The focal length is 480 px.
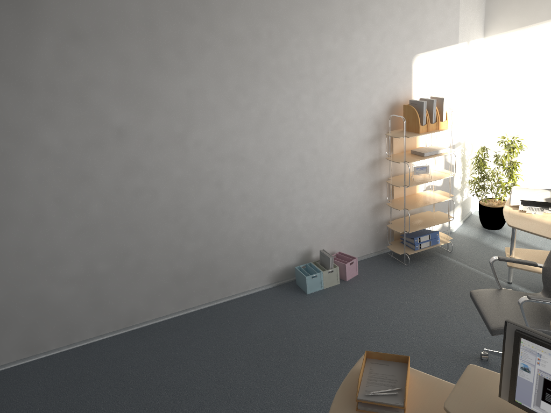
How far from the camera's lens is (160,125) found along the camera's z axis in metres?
4.00

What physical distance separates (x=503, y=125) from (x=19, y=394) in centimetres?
568

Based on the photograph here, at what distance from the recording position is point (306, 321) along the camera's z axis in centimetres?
426

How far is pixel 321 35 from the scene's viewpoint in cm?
434

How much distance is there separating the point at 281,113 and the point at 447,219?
2170mm

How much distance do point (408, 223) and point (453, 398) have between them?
3.16 meters

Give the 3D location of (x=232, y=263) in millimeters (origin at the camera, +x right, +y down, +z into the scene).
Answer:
(-417, 553, 4648)

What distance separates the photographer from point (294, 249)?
4887 millimetres

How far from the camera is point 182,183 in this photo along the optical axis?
166 inches

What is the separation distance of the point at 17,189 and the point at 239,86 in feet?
6.48

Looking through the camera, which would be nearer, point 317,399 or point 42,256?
point 317,399

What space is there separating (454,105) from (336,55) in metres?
1.59

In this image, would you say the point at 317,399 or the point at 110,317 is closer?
the point at 317,399

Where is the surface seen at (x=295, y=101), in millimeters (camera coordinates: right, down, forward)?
(182, -971, 4426)

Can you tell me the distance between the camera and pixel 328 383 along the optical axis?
3499mm

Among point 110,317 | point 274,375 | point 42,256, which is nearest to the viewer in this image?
point 274,375

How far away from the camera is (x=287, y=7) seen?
415 centimetres

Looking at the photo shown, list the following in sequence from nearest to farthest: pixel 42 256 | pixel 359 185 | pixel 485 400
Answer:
pixel 485 400, pixel 42 256, pixel 359 185

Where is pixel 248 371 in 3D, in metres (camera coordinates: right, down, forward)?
(-0.21, 1.28, 3.71)

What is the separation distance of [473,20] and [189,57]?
10.7 ft

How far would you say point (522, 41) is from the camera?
5.31 m

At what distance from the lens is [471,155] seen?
585cm

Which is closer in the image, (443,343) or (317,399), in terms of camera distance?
(317,399)
